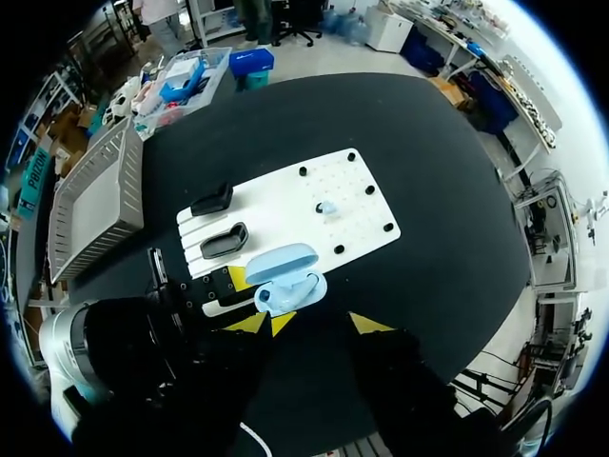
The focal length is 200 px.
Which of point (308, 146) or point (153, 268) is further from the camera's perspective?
point (308, 146)

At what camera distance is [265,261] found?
0.120 metres

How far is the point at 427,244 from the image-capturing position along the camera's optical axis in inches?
11.18

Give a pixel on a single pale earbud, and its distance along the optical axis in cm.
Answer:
(326,207), 24.0 cm

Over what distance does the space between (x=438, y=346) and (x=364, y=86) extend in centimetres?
55.2

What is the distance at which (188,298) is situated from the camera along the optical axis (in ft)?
0.408

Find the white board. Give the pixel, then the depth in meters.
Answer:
[285,205], 0.270 meters

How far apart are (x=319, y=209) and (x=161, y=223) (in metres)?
0.251

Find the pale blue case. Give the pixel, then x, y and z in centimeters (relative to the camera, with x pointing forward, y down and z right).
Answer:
(288,288), at (13.0, 3.3, -1.3)

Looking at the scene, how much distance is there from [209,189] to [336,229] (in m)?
0.199

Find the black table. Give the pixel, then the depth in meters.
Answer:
(428, 170), 0.313 meters

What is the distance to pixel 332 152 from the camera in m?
0.301

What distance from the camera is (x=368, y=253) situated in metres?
0.273

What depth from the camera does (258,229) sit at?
0.260 meters

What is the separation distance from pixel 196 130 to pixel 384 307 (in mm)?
442

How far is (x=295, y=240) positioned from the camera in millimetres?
261

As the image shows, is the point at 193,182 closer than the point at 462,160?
Yes

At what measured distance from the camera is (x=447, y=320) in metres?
0.263

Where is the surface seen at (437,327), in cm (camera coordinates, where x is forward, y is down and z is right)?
(25.9, 14.8, 21.3)

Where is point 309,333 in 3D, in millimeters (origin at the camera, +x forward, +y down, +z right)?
(246, 126, 1)

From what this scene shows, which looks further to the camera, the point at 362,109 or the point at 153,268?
the point at 362,109
